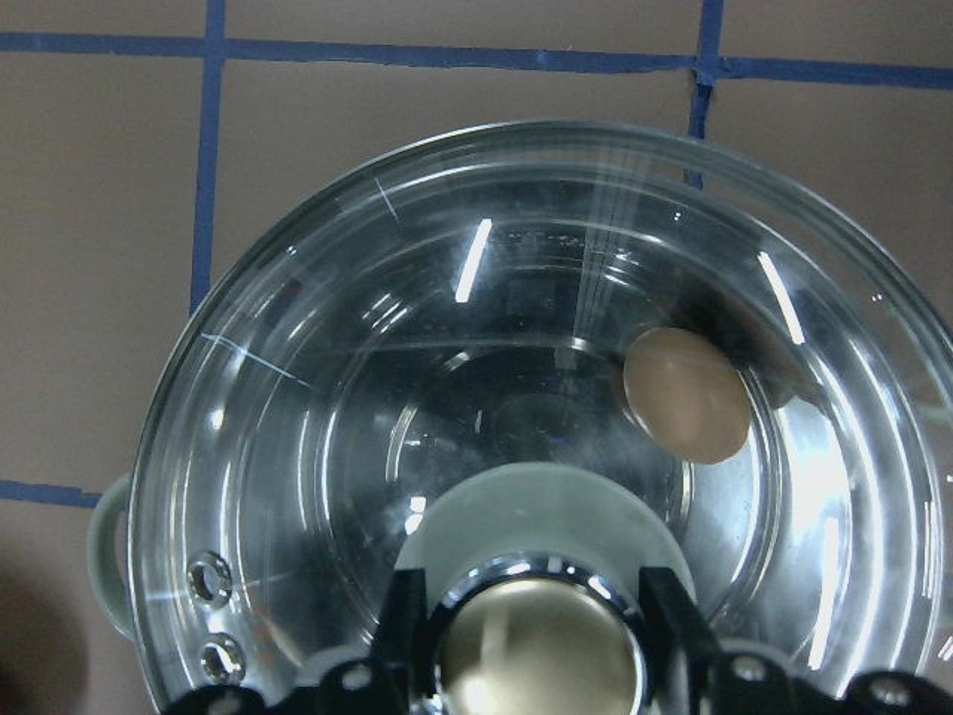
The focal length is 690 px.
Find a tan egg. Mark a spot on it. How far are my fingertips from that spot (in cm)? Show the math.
Where the fingertips would meet: at (530, 607), depth ≈ 16.0 cm
Tan egg: at (687, 393), depth ≈ 26.9 cm
Ahead = object depth − fingertip depth = 26.9 − 16.0 = 10.9 cm
Right of the fingertips ≈ 6.9 cm
Down from the fingertips ≈ -4.4 cm
Straight-line distance = √(ahead² + right² + down²) = √(10.9² + 6.9² + (-4.4)²) = 13.6 cm
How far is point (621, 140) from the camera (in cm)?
20.2
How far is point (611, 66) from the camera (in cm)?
33.1
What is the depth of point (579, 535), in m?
0.15
